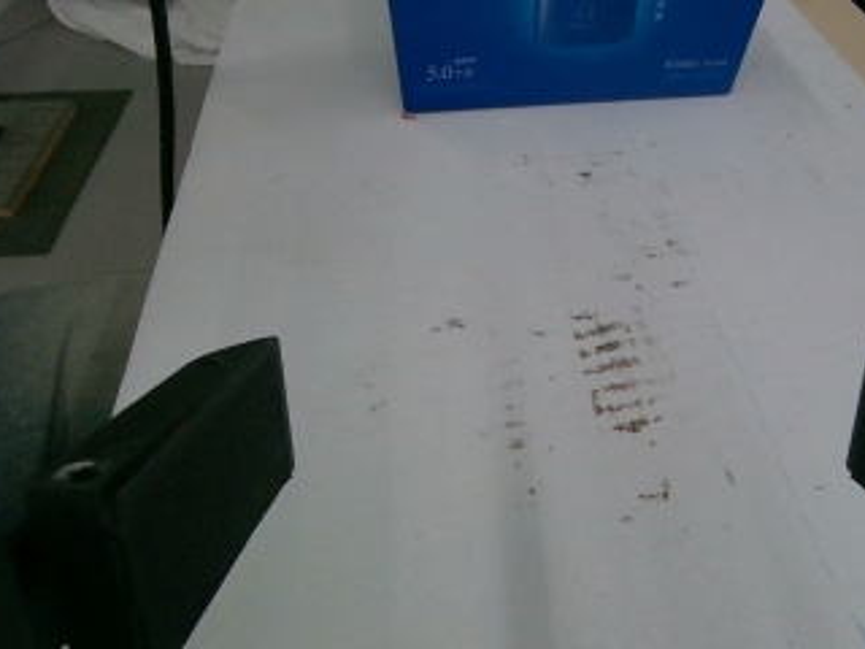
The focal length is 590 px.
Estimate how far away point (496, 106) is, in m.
0.42
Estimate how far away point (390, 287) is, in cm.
32.1
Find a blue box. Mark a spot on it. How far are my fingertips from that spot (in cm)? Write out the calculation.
Where the fingertips would meet: at (561, 357), depth ~ 11.2 cm
Blue box: at (490, 52), depth ~ 38.9 cm
Ahead = object depth - fingertip depth = 38.9 - 11.2 = 27.7 cm
Right of the fingertips ~ -2.5 cm
Down from the fingertips ~ -18.6 cm
Straight-line distance = sqrt(ahead**2 + right**2 + down**2) = sqrt(27.7**2 + (-2.5)**2 + (-18.6)**2) = 33.5 cm
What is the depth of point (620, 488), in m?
0.26
